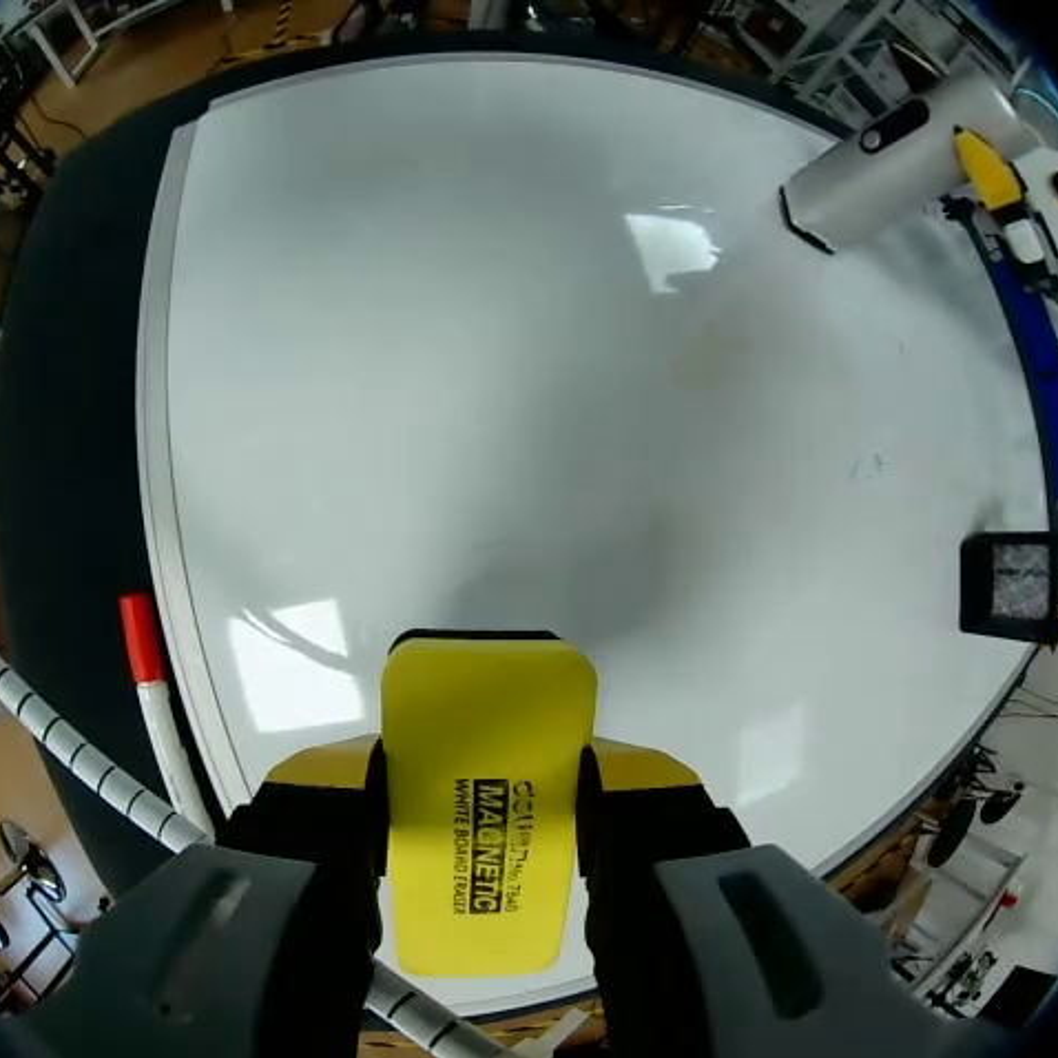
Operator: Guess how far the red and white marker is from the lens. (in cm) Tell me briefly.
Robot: Roughly 15.4 centimeters from the viewpoint.
